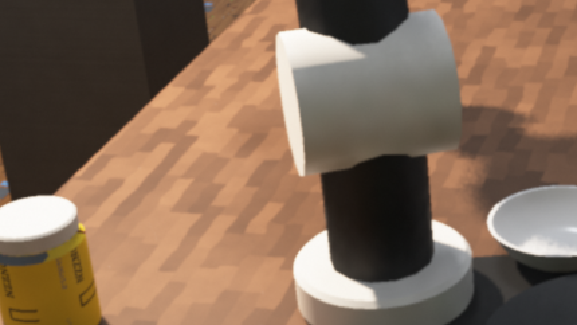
Guess how far the jar at pixel (42, 273) is from the lens. Measure in centimeters. Reply in plain English.
=> Looks like 93.8cm.
I'd like the distance from the camera to the point at (422, 312). Measure in centimeters. Reply in plain English.
=> Approximately 91.7cm.
Which lies at a shorter distance from the camera: the bowl at pixel (561, 227) or the point at (2, 23)? Reply in plain English.
=> It looks like the bowl at pixel (561, 227) is nearer.
